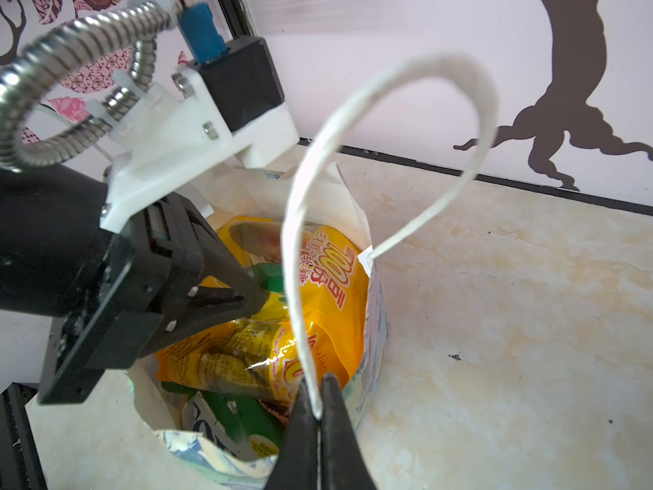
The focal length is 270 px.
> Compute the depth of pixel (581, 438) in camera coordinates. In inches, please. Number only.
10.9
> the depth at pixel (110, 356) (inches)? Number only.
4.3
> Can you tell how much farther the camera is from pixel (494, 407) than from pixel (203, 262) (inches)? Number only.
7.2
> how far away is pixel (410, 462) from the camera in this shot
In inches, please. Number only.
11.6
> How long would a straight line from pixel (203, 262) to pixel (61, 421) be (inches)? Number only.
20.3
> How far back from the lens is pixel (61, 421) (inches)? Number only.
16.3
